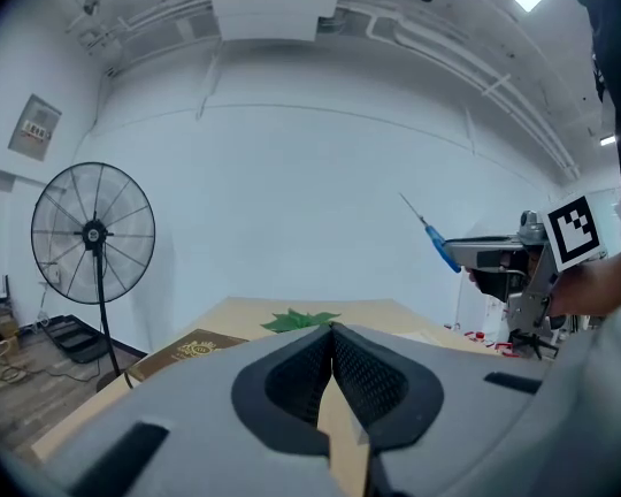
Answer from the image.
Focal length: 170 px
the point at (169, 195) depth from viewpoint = 99.5cm
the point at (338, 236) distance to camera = 107.8cm
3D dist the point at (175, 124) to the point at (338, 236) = 151.3cm
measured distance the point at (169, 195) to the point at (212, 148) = 43.0cm
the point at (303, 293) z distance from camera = 105.9cm
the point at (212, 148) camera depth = 101.7cm
